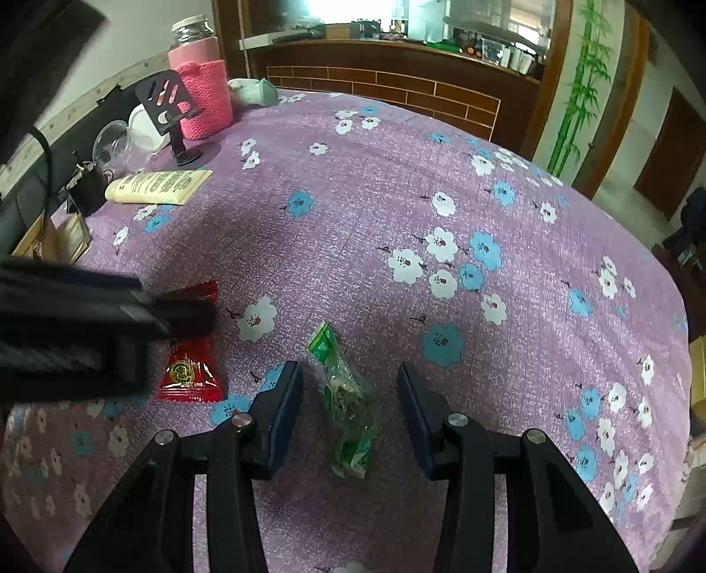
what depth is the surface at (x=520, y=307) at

14.2 centimeters.

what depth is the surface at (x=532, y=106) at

50.1 centimeters.

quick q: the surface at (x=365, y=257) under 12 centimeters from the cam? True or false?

False.

